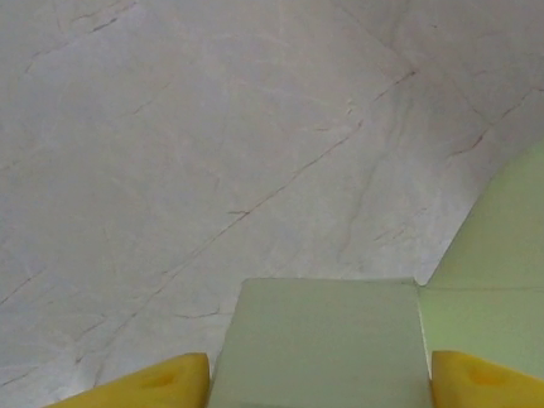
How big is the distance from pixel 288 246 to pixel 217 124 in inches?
2.23

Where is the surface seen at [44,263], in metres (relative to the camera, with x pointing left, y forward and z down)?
(0.072, 0.163, 0.019)

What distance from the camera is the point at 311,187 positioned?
20.1 centimetres

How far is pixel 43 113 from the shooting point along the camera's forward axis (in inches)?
6.13

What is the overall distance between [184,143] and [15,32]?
0.195 ft

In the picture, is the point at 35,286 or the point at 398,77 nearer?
the point at 35,286

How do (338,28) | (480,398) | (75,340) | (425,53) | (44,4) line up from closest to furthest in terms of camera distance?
1. (480,398)
2. (44,4)
3. (75,340)
4. (338,28)
5. (425,53)

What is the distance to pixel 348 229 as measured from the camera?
0.695ft

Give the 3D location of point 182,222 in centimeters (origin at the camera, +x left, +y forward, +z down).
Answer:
(3.2, 18.0, 0.7)

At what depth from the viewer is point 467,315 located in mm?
125

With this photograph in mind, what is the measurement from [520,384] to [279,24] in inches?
5.86

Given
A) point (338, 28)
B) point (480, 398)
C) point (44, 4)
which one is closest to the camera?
point (480, 398)

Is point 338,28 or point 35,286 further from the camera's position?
point 338,28

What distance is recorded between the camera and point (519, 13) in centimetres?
23.4

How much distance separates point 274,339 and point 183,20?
11.6 centimetres

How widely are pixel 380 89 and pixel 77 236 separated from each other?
0.13 metres

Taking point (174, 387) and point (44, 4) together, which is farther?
point (44, 4)

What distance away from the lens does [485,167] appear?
242mm

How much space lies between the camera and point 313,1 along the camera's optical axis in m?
0.19

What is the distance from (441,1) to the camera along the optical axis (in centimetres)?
21.3

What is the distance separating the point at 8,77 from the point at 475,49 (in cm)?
19.3

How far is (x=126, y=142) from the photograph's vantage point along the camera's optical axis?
0.17 meters

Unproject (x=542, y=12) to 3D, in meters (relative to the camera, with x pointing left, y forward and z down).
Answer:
(-0.139, 0.241, -0.099)
